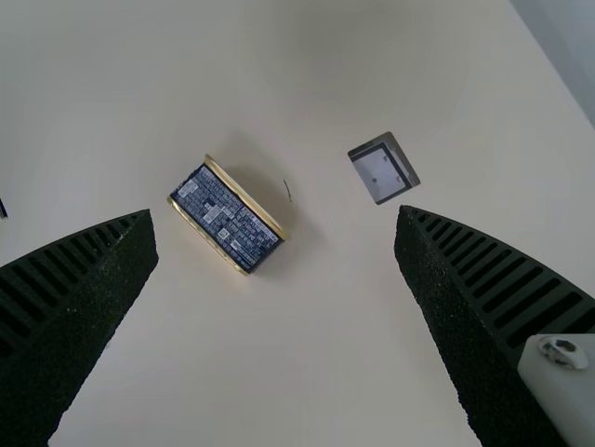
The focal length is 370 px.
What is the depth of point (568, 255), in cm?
35.6
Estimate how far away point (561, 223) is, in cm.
36.2
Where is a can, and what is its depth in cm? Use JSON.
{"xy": [225, 220], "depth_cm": 29.1}
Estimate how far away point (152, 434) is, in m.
0.311
